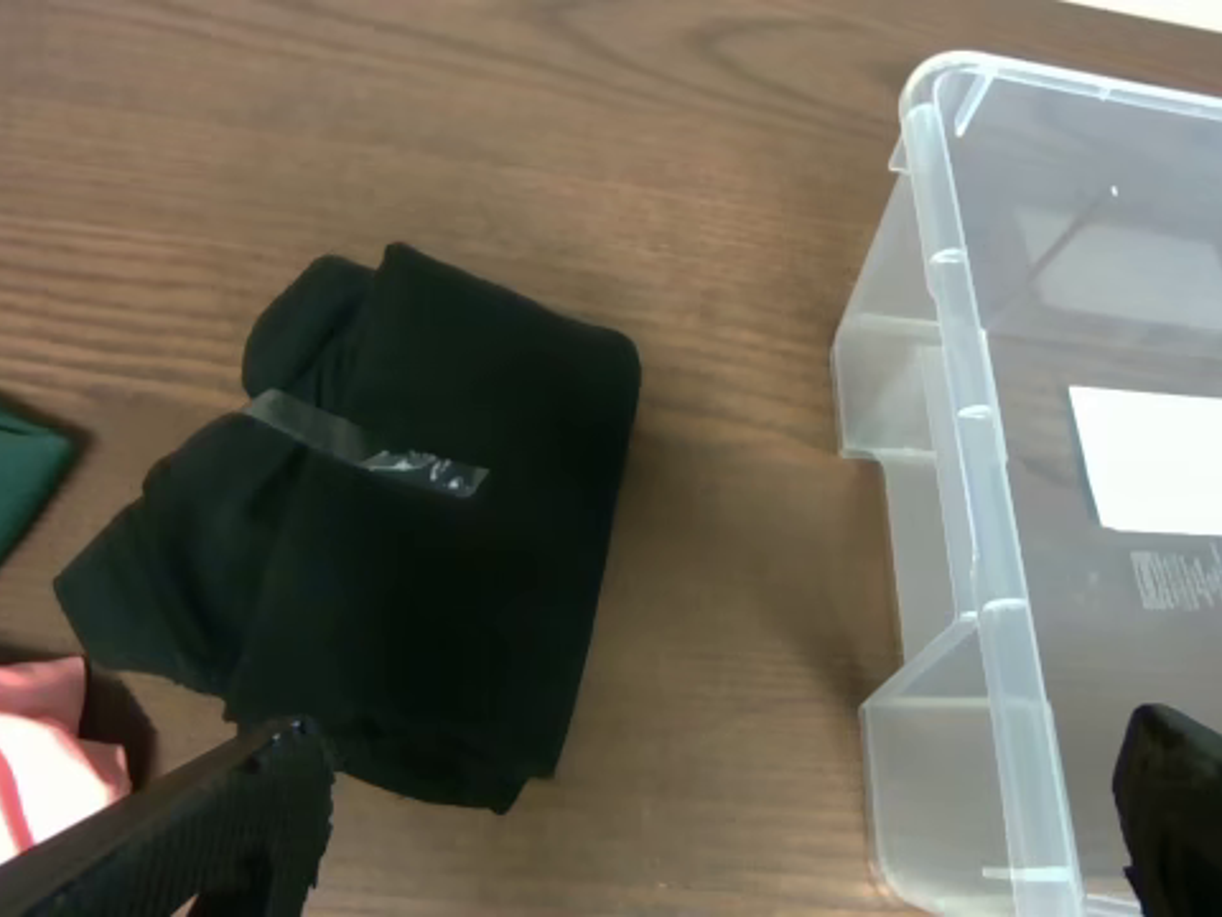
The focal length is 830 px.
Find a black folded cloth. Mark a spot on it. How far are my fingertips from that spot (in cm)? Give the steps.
Where the fingertips would meet: pixel (698, 752), depth ≈ 9.5 cm
Black folded cloth: pixel (398, 548), depth ≈ 25.4 cm
Ahead = object depth - fingertip depth = 25.4 - 9.5 = 15.9 cm
Right of the fingertips ≈ -9.4 cm
Down from the fingertips ≈ -0.6 cm
Straight-line distance = √(ahead² + right² + down²) = √(15.9² + (-9.4)² + (-0.6)²) = 18.5 cm
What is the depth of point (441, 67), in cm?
40.8
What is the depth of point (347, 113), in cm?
38.5
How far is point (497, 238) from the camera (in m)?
0.371
